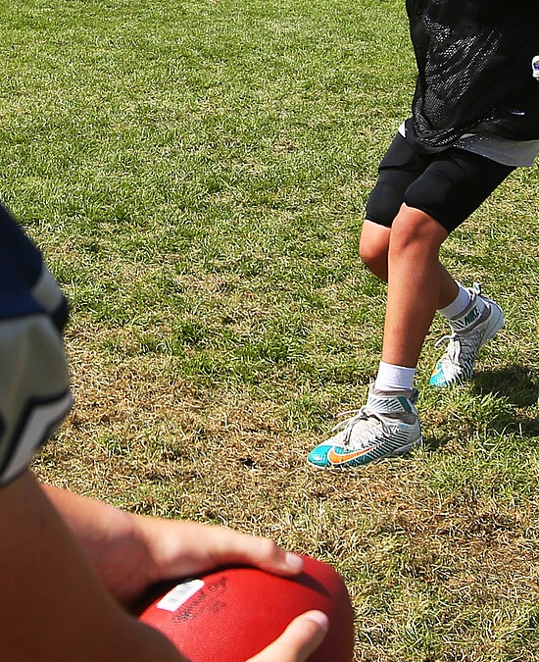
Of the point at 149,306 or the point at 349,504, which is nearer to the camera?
the point at 349,504

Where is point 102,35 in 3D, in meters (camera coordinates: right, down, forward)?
(-1.61, -2.84, 11.52)

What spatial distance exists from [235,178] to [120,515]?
18.5 ft

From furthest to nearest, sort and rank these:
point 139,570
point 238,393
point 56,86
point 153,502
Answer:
point 56,86, point 238,393, point 153,502, point 139,570

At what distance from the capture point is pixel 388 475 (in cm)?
433

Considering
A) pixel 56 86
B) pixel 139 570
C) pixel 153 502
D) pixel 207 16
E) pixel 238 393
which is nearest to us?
pixel 139 570

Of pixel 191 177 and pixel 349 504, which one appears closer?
pixel 349 504

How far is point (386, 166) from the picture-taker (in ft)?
15.5

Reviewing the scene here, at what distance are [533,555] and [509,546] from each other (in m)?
0.08

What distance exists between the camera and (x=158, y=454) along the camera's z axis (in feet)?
14.2

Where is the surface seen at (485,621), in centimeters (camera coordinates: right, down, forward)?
(61, 81, 363)

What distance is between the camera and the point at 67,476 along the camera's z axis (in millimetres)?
4177

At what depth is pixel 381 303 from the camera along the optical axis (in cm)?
566

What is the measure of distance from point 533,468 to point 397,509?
22.5 inches

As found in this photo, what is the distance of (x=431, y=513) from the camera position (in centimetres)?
414

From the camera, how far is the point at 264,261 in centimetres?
608

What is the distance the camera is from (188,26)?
12.1m

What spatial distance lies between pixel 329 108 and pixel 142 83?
5.28ft

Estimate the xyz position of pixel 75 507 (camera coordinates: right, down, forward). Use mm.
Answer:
(-262, 237, 1674)

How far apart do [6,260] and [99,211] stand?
5747 millimetres

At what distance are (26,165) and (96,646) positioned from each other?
6.60 m

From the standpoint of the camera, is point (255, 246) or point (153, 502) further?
point (255, 246)

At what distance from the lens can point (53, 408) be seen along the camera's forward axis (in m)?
0.99
